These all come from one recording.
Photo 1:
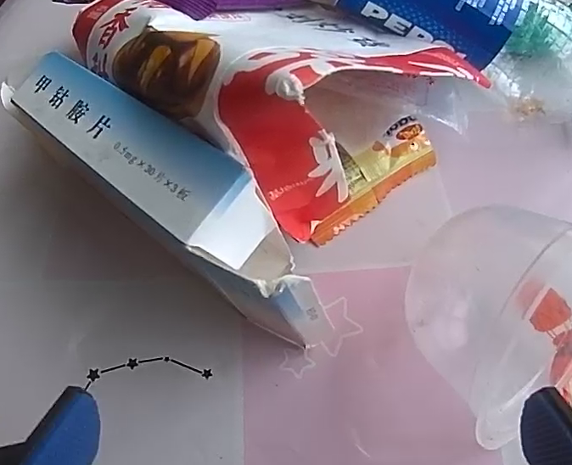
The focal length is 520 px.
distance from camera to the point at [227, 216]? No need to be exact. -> 16 cm.
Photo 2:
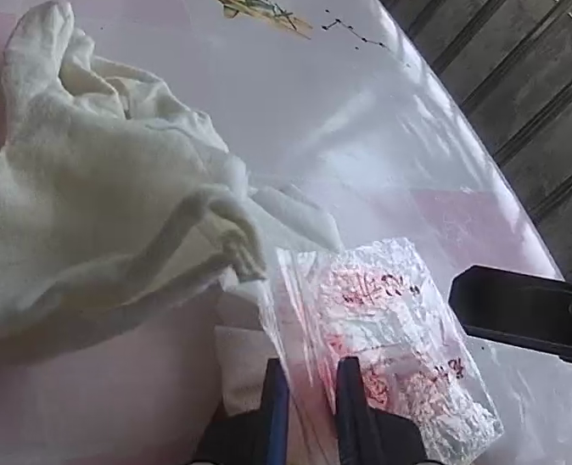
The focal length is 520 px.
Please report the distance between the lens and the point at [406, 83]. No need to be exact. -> 36 cm.
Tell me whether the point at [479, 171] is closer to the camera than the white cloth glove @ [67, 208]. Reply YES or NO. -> NO.
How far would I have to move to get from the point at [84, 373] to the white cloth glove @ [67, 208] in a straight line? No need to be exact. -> 5 cm.
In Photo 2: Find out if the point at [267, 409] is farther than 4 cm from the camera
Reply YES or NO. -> YES.
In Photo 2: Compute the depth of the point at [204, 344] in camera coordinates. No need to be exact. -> 16 cm.
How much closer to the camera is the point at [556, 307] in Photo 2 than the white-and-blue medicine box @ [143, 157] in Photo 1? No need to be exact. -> 4 cm.
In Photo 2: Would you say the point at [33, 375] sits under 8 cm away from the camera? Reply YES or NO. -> NO.
